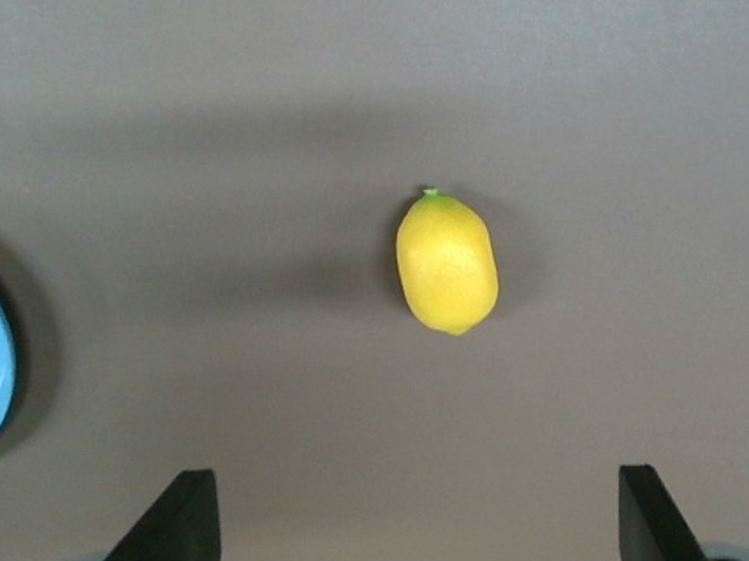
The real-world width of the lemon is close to 0.057 m.
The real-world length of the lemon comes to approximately 0.091 m.
